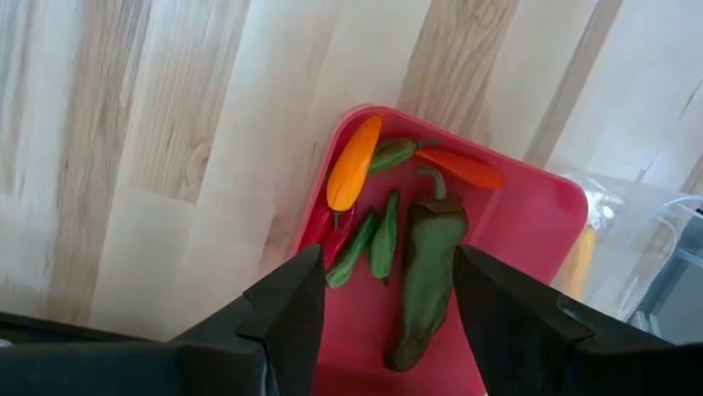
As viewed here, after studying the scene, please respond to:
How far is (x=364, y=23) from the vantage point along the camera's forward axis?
207mm

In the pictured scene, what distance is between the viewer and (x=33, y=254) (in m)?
0.224

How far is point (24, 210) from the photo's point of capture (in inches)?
8.49

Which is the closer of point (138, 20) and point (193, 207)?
point (138, 20)

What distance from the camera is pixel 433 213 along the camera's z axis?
8.32 inches

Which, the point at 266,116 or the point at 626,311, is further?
the point at 626,311

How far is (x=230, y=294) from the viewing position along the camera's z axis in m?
0.248

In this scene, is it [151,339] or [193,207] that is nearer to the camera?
[193,207]

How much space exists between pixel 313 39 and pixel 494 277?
0.166m

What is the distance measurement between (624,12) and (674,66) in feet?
0.164

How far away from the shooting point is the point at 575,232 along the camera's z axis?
0.611 feet

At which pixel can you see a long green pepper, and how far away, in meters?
(425, 272), 0.220 meters

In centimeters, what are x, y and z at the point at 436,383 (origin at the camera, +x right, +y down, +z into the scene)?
(5.2, 11.4, 24.1)

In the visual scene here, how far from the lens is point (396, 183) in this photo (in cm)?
23.5

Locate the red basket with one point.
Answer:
[533, 218]

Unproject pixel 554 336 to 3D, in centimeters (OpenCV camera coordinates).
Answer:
(3.2, 2.2, 6.1)

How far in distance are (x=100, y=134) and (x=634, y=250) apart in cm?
34.6

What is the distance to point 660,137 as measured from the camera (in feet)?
0.820

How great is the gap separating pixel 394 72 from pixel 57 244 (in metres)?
0.214
